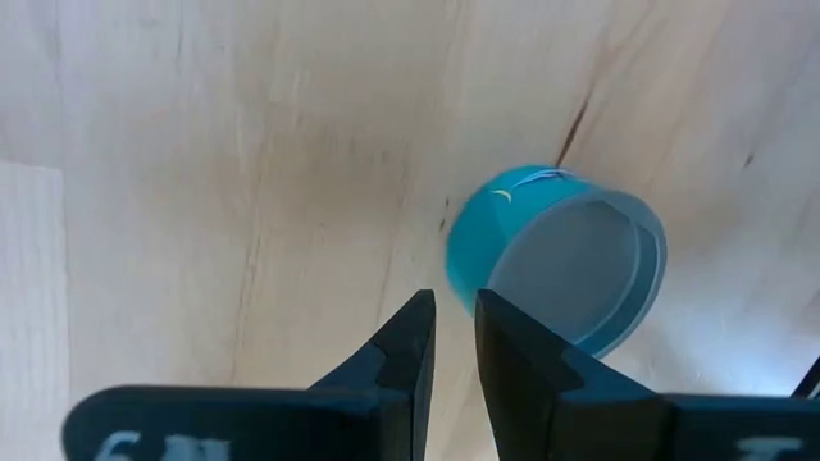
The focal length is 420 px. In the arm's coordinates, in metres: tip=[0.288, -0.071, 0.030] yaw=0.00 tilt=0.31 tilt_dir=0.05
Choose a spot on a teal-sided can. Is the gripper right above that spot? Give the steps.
Teal-sided can: pixel (559, 272)
Going straight down, the gripper lands at: (409, 256)
Error right in the picture ≈ 0.044 m
Error up in the picture ≈ -0.001 m
Picture right, in the arm's axes = (cos(yaw), sin(yaw)) = (cos(0.00), sin(0.00)) = (1.000, 0.000)
Picture up, in the arm's axes = (-sin(yaw), cos(yaw)) = (0.000, 1.000)
Move = error right * picture right + error up * picture up = 0.044 * (1.000, 0.000) + (-0.001) * (0.000, 1.000) = (0.044, -0.001) m
New position = tip + move = (0.288, -0.071) + (0.044, -0.001) = (0.332, -0.072) m
Length of the move = sqrt(0.044^2 + (-0.001)^2) = 0.044 m
Lined up (within 0.02 m)? 0.044 >= 0.02, so no
